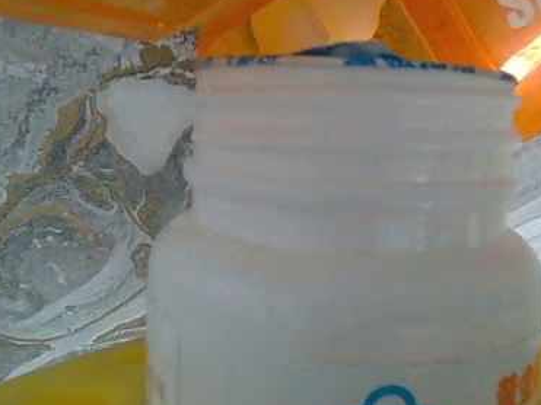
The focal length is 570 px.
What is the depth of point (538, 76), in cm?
7.6
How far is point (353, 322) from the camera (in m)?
0.050
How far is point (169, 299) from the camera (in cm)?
5.7
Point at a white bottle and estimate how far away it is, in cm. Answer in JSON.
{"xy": [346, 296], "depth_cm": 5.1}
